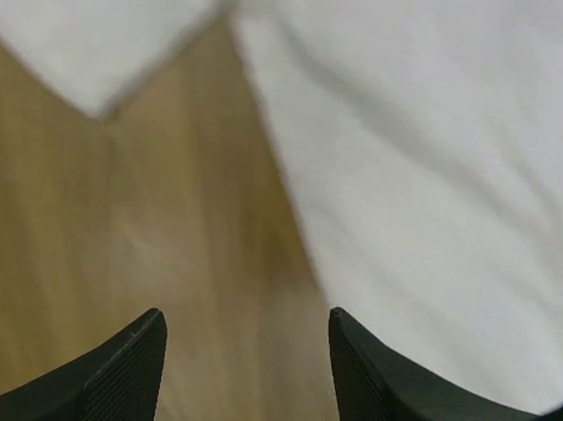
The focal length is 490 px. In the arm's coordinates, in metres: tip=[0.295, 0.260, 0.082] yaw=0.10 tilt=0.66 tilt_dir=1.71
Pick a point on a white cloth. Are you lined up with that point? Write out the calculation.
White cloth: at (460, 103)
Where the gripper would land if it went straight down: (254, 266)
Gap right in the picture ≈ 0.085 m
Gap up in the picture ≈ 0.068 m
Picture right, in the arm's axes = (cos(yaw), sin(yaw)) = (cos(0.10), sin(0.10)) = (0.995, 0.100)
Picture up, in the arm's axes = (-sin(yaw), cos(yaw)) = (-0.100, 0.995)
Move = gap right · picture right + gap up · picture up = 0.085 · (0.995, 0.100) + 0.068 · (-0.100, 0.995) = (0.078, 0.076) m
Target = tip + move = (0.295, 0.260) + (0.078, 0.076) = (0.373, 0.336) m
Length of the move = √(0.078² + 0.076²) = 0.109 m
Lined up (within 0.02 m)? 0.109 ≥ 0.02, so no
